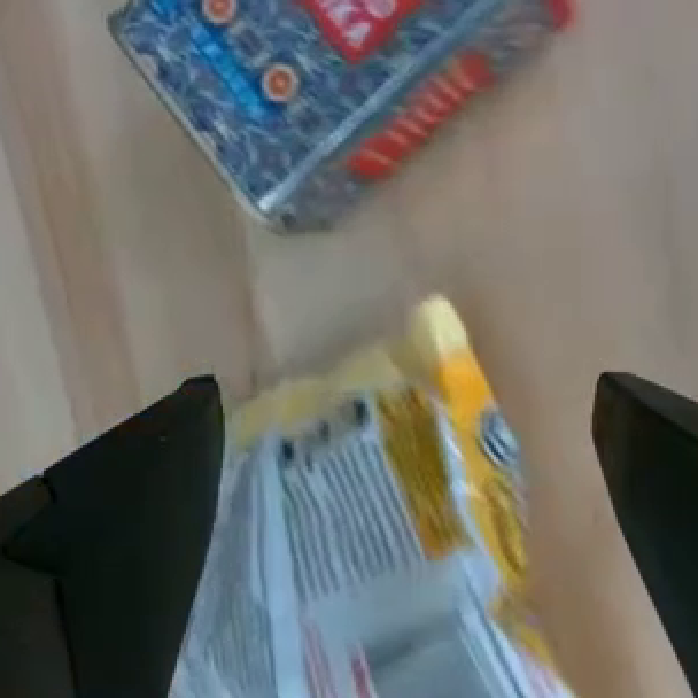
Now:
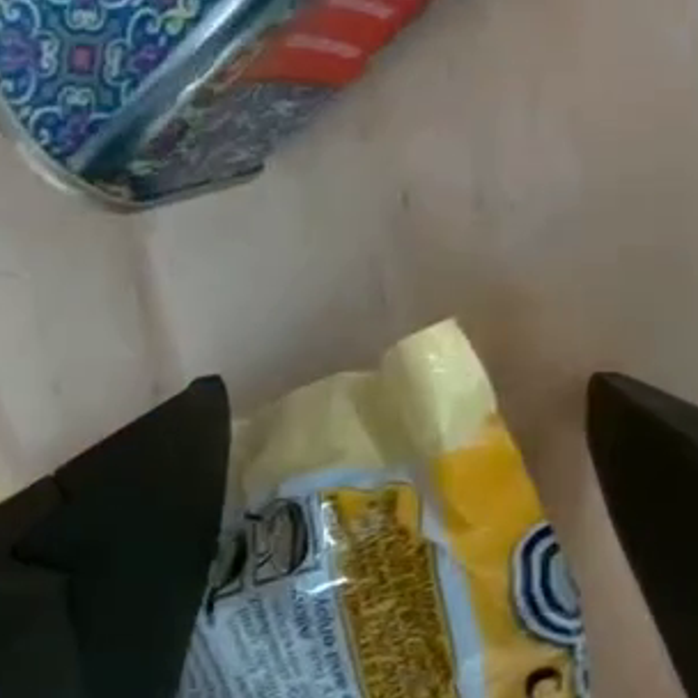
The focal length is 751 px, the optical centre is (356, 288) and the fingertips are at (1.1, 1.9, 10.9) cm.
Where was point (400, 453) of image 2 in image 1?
[414, 373]
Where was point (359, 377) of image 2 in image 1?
[388, 340]
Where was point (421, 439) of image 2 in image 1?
[427, 360]
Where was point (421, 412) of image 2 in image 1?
[427, 346]
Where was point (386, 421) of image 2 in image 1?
[405, 359]
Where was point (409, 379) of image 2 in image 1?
[421, 329]
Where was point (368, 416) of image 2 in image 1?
[394, 358]
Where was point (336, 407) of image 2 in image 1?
[377, 354]
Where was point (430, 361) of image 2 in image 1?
[432, 320]
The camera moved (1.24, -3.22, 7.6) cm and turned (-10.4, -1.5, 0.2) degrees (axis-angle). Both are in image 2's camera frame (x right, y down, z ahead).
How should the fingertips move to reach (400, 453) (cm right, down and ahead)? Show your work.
Match in image 1: (414, 373)
Lens distortion: small
With the camera's turn undone = (414, 373) rotated by (10.4, 1.5, -0.2) degrees = (434, 236)
Disparity in y = 236 - 453 = -217 px
Pixels from centre = 236 - 288 = -52 px
Depth = (focal length · move down - pixels from centre · move ahead) / disparity = (751 · (-3.22) - (-52) · 7.6) / (-217) = (-2418.22 - (-395.2)) / (-217) = -2023.02 / (-217) = 9.3 cm
Right of the camera = (x - centre x) · depth / focal length = (400 - 356) · 9.3 / 751 = 0.5 cm
Down from the camera = (y - centre y) · depth / focal length = (453 - 288) · 9.3 / 751 = 2.0 cm
Offset = (right, down, depth) - fingertips = (0.5, 2.0, 9.3) - (1.1, 1.9, 10.9) = (-0.6, 0.1, -1.6) cm
Between the fingers? yes
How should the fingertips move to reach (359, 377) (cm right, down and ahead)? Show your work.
Match in image 1: (388, 340)
Lens distortion: small
With the camera's turn undone = (388, 340) rotated by (10.4, 1.5, -0.2) degrees = (408, 203)
Disparity in y = 203 - 377 = -174 px
Pixels from centre = 203 - 288 = -85 px
Depth = (focal length · move down - pixels from centre · move ahead) / disparity = (751 · (-3.22) - (-85) · 7.6) / (-174) = (-2418.22 - (-646)) / (-174) = -1772.22 / (-174) = 10.2 cm
Right of the camera = (x - centre x) · depth / focal length = (359 - 356) · 10.2 / 751 = 0.0 cm
Down from the camera = (y - centre y) · depth / focal length = (377 - 288) · 10.2 / 751 = 1.2 cm
Offset = (right, down, depth) - fingertips = (0.0, 1.2, 10.2) - (1.1, 1.9, 10.9) = (-1.1, -0.7, -0.7) cm
Between the fingers? yes
